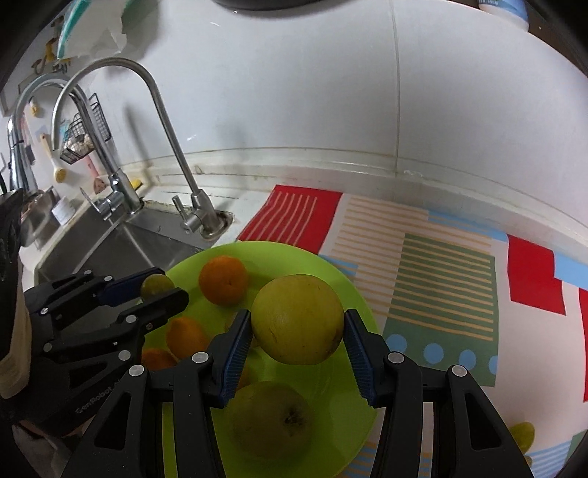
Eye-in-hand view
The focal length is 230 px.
I'd like to know the distance between the brown fruit at (223,279) and the green plate at (344,417). In inches, please. A rough figure will do. -> 5 inches
Which object has the greater depth, the brown fruit at (223,279) or the large yellow-green fruit at (297,312)? -> the brown fruit
Not the length, the width: how wide is the large yellow-green fruit at (297,312) (inches)? A rough figure will do. -> 2 inches
